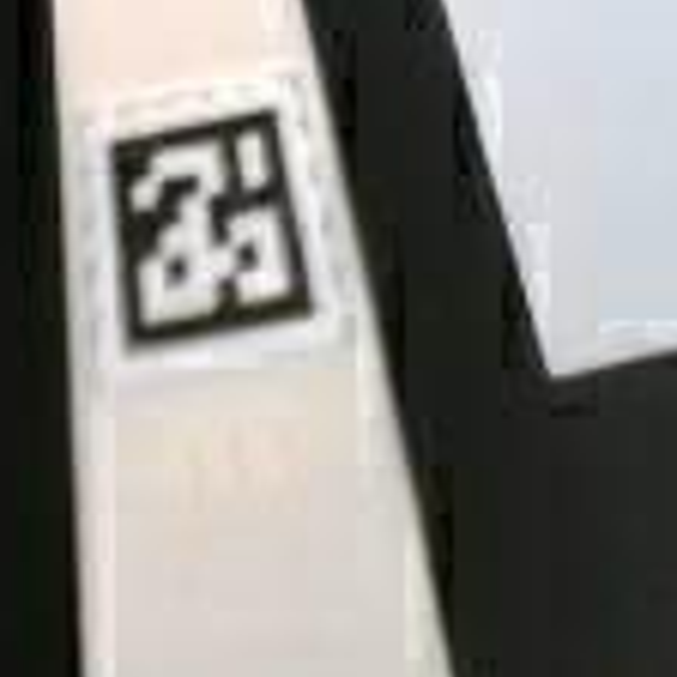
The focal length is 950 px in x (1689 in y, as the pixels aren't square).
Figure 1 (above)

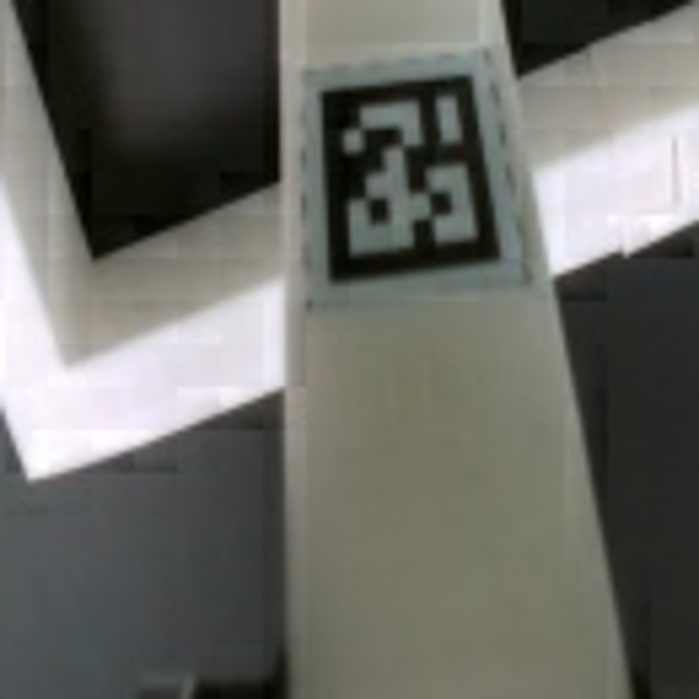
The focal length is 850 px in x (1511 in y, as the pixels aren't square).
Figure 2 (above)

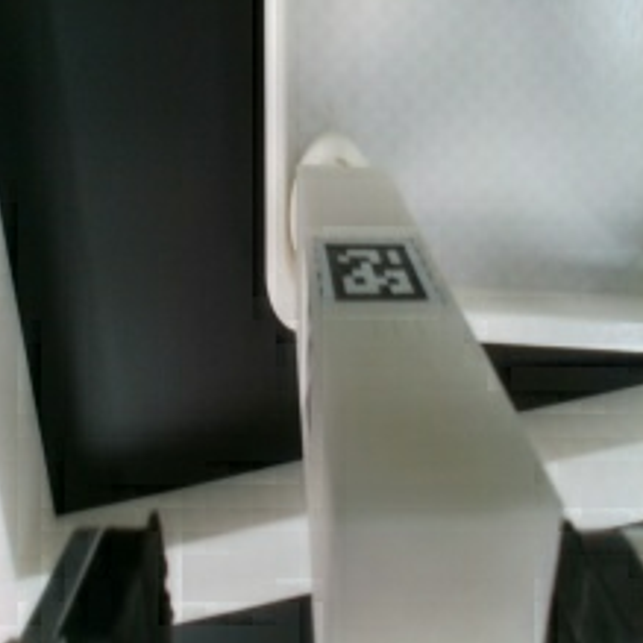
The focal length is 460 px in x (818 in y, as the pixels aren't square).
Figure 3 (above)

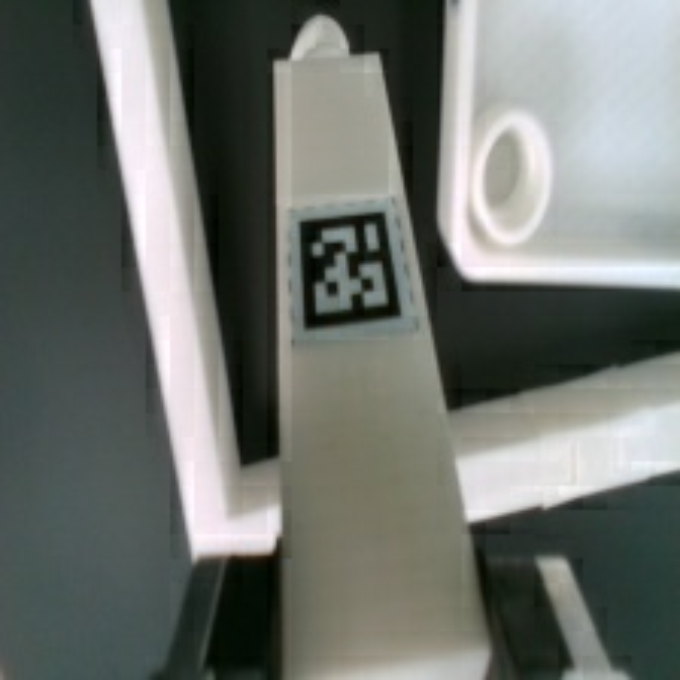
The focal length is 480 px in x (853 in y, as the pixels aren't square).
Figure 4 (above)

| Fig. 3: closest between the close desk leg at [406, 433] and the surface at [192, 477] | close desk leg at [406, 433] |
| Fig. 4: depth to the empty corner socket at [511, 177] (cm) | 22 |
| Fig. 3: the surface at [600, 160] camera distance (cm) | 20 |
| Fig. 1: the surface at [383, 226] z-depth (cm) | 15 |
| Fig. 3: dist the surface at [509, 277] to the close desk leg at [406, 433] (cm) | 15 |
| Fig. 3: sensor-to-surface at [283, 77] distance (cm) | 17 |
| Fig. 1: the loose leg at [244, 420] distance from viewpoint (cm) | 9 |
